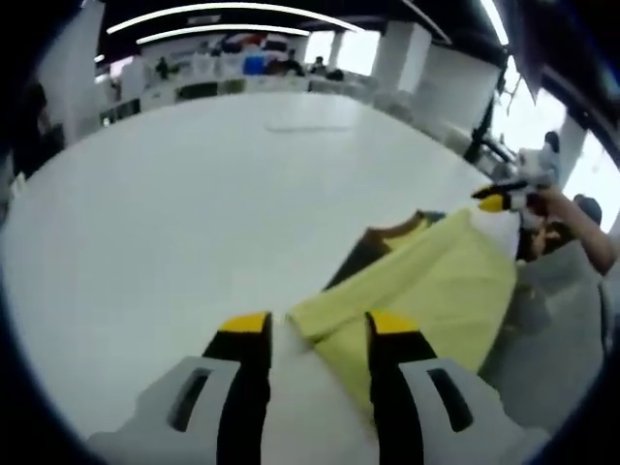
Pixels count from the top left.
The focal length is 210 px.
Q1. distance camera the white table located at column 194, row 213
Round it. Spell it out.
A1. Twenty-three centimetres.

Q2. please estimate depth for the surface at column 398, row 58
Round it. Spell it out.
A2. Two hundred eighty-nine centimetres.

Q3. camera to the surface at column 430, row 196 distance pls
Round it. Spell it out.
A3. Thirty-six centimetres.

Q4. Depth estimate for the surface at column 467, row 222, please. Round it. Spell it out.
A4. Thirty-one centimetres.

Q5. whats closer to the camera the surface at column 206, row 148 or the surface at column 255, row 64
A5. The surface at column 206, row 148.

